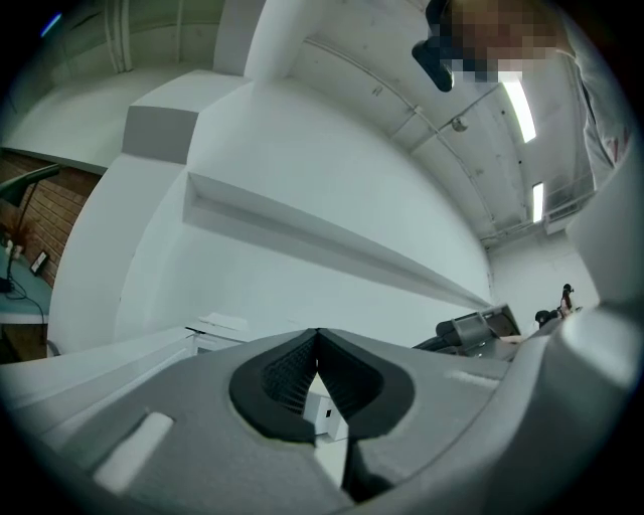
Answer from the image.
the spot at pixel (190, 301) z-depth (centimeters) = 47.7
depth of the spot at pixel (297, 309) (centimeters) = 66.1
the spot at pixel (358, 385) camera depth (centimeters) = 6.3
